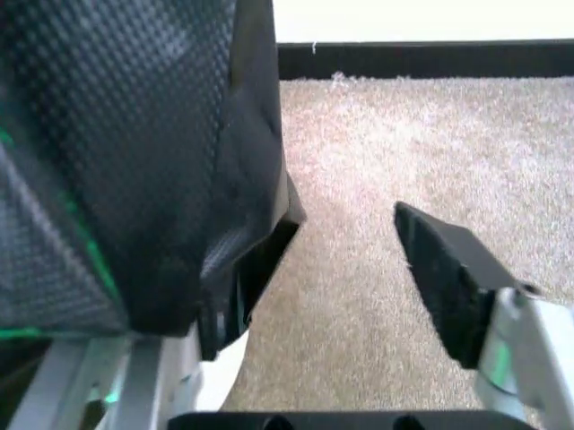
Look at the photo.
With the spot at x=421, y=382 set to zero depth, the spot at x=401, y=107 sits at 7.2 in.
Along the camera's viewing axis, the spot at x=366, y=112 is 19.2 in out.
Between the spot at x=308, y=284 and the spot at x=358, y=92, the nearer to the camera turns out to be the spot at x=308, y=284.
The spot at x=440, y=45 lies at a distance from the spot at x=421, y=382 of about 16.1 in.
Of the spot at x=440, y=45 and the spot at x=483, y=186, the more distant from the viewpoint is the spot at x=440, y=45.
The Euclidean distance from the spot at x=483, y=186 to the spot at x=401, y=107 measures 6.2 in.
